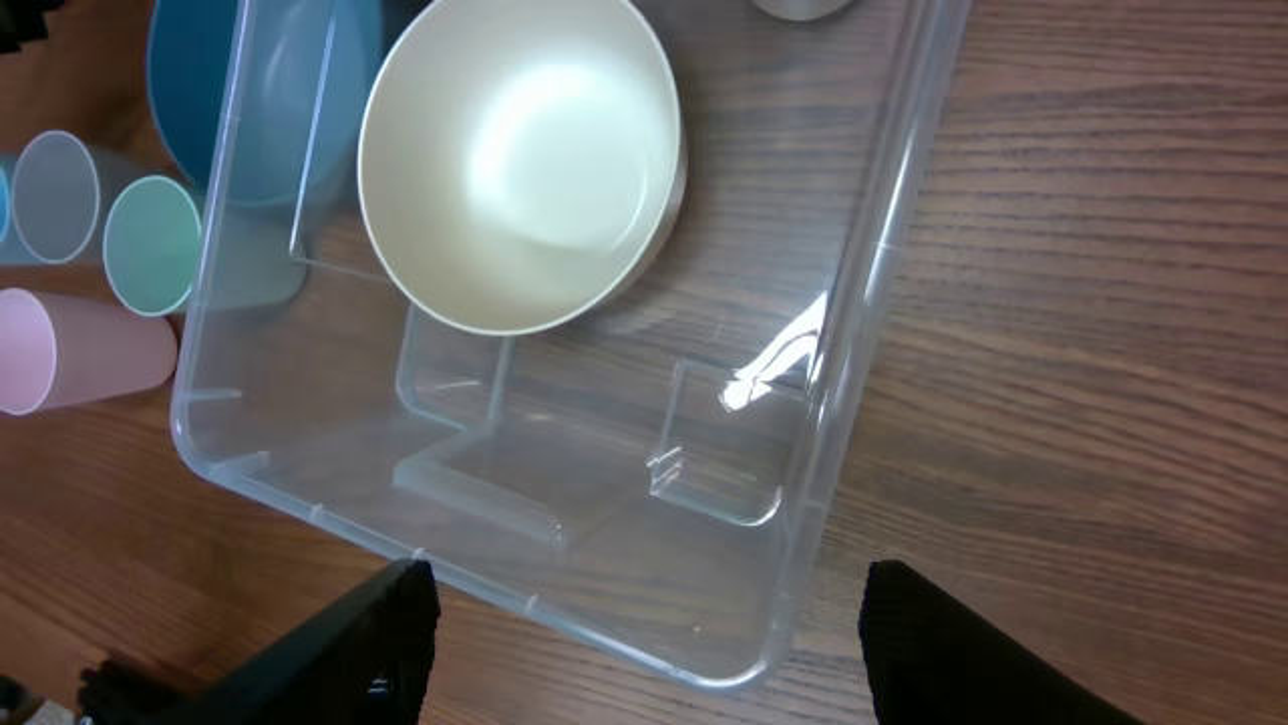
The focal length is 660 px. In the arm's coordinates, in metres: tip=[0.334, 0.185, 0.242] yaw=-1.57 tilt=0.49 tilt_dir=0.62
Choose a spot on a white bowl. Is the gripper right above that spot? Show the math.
White bowl: at (520, 150)
Spot straight below the gripper: (785, 410)
Gap right in the image ≈ -0.149 m
Gap up in the image ≈ 0.143 m
Image right, in the arm's axes = (cos(yaw), sin(yaw)) = (cos(-1.57), sin(-1.57)) = (0.001, -1.000)
Image up, in the arm's axes = (-sin(yaw), cos(yaw)) = (1.000, 0.001)
Move = gap right × image right + gap up × image up = -0.149 × (0.001, -1.000) + 0.143 × (1.000, 0.001) = (0.143, 0.149) m
New position = tip + move = (0.334, 0.185) + (0.143, 0.149) = (0.477, 0.334) m
Distance to move = √(0.143² + 0.149²) = 0.207 m
Lined up (within 0.02 m)? 0.207 ≥ 0.02, so no
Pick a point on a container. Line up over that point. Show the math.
Container: at (596, 460)
Spot straight below the gripper: (785, 410)
Gap right in the image ≈ -0.103 m
Gap up in the image ≈ -0.033 m
Image right, in the arm's axes = (cos(yaw), sin(yaw)) = (cos(-1.57), sin(-1.57)) = (0.001, -1.000)
Image up, in the arm's axes = (-sin(yaw), cos(yaw)) = (1.000, 0.001)
Move = gap right × image right + gap up × image up = -0.103 × (0.001, -1.000) + (-0.033) × (1.000, 0.001) = (-0.033, 0.103) m
New position = tip + move = (0.334, 0.185) + (-0.033, 0.103) = (0.301, 0.288) m
Distance to move = √((-0.033)² + 0.103²) = 0.108 m
Lined up before the move (within 0.02 m)? 0.108 ≥ 0.02, so no
